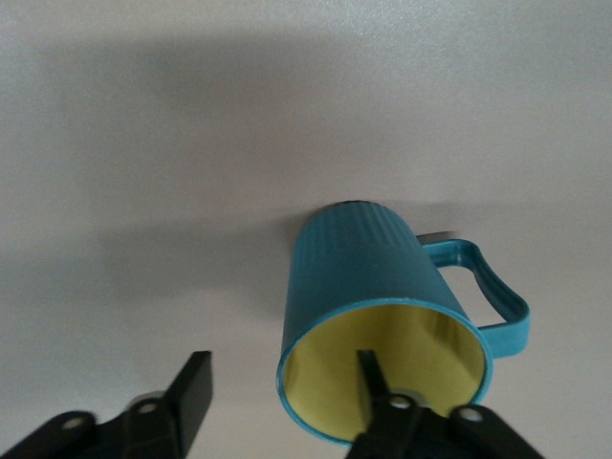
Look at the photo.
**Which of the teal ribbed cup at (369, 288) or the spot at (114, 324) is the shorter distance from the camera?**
The teal ribbed cup at (369, 288), by the look of it.

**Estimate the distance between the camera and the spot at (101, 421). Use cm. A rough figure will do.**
Estimated at 29 centimetres.

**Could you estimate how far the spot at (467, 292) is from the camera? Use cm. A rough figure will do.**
About 24 centimetres.

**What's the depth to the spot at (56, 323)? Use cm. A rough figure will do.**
I'd estimate 25 centimetres.

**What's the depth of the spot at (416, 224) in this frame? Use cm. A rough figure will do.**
Maybe 22 centimetres.

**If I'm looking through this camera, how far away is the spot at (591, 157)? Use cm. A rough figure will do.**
Close to 20 centimetres.

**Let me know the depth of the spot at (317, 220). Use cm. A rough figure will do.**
20 centimetres from the camera.

